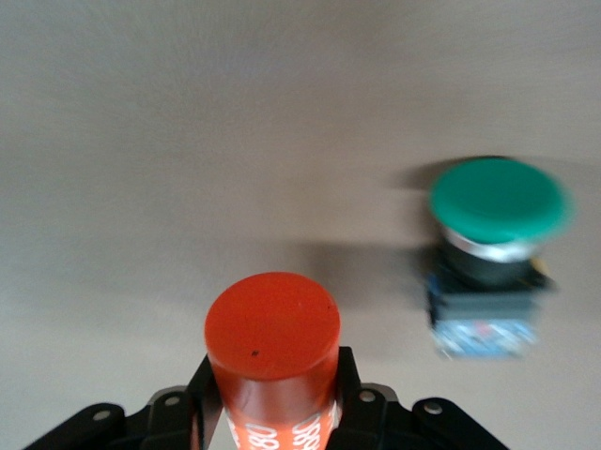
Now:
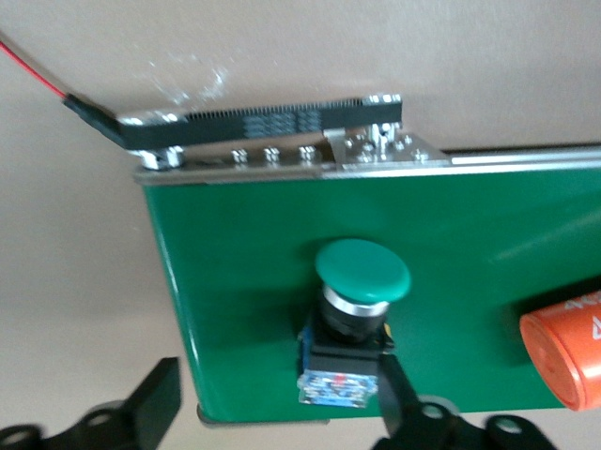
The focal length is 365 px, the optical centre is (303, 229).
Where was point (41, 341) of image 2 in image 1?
[444, 363]
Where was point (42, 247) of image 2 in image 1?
[561, 261]
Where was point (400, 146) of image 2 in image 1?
out of view
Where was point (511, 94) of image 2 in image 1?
out of view
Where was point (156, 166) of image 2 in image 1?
out of view
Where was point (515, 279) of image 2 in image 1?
out of view
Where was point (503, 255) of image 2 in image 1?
out of view
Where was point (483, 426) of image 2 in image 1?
on the gripper
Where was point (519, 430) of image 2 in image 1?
on the gripper
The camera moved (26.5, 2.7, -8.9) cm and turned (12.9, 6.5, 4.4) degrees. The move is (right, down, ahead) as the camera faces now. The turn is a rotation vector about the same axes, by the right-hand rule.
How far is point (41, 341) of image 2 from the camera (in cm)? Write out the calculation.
Same point in image 1: (444, 363)
Lens distortion: small
With the camera's turn undone = (444, 363) rotated by (-12.9, -6.5, -4.4) degrees = (425, 447)
Shift in x = 425 - 41 = 384 px
Pixels from centre = 425 - 303 = 122 px
Depth = (focal length * move right - pixels from centre * move ahead) / shift = (365 * 26.5 - 122 * (-8.9)) / 384 = (9672.5 - (-1085.8)) / 384 = 10758.3 / 384 = 28.0 cm
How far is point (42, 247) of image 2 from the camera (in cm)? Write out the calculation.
Same point in image 1: (561, 261)
Lens distortion: small
With the camera's turn undone = (561, 261) rotated by (-12.9, -6.5, -4.4) degrees = (516, 323)
Shift in x = 516 - 42 = 474 px
Pixels from centre = 516 - 303 = 213 px
Depth = (focal length * move right - pixels from centre * move ahead) / shift = (365 * 26.5 - 213 * (-8.9)) / 474 = (9672.5 - (-1895.7)) / 474 = 11568.2 / 474 = 24.4 cm
